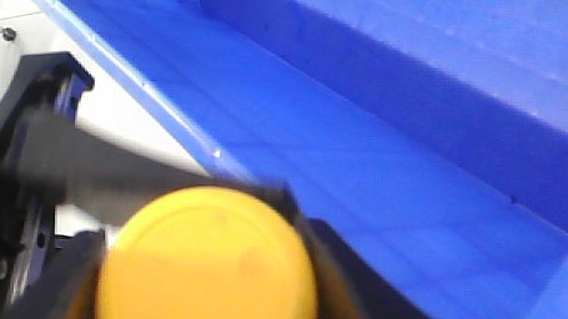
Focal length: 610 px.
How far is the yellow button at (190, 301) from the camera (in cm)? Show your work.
True span ≈ 3.2 cm
Edges: (97, 301), (315, 301)
Span in the image = 315 − 97 = 218 px
Distance = focal length × true span / span in the image = 610 × 3.2 / 218 = 9.0 cm
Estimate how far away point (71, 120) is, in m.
0.18
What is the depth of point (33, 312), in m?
0.08
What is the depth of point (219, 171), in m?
0.27
